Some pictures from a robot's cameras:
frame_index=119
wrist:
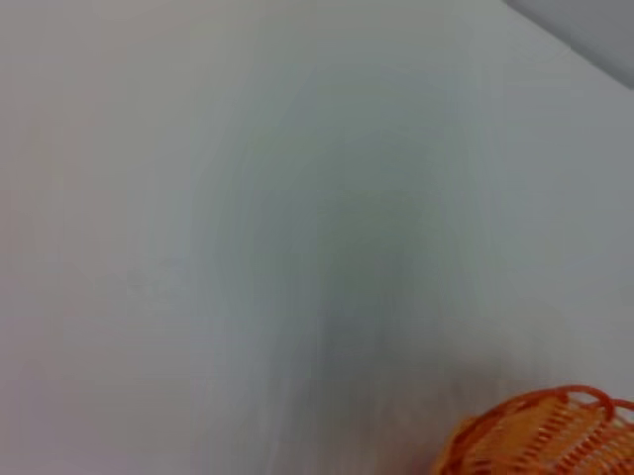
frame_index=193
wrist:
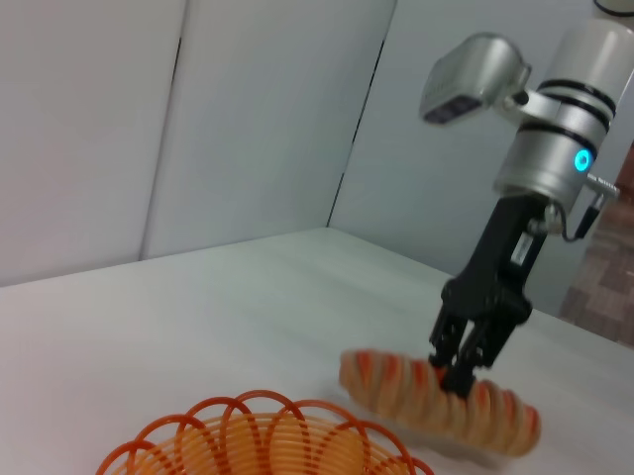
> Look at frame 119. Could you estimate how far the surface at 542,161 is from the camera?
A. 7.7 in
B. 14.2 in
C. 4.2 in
B
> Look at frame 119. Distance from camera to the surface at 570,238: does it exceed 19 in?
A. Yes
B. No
B
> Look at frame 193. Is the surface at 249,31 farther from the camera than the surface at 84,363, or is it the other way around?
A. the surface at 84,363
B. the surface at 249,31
B
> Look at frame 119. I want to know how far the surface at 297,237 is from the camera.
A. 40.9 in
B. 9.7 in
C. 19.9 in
B
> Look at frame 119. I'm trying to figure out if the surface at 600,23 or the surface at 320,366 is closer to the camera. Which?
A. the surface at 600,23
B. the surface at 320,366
B
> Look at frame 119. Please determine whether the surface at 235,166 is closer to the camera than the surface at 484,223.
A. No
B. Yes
B
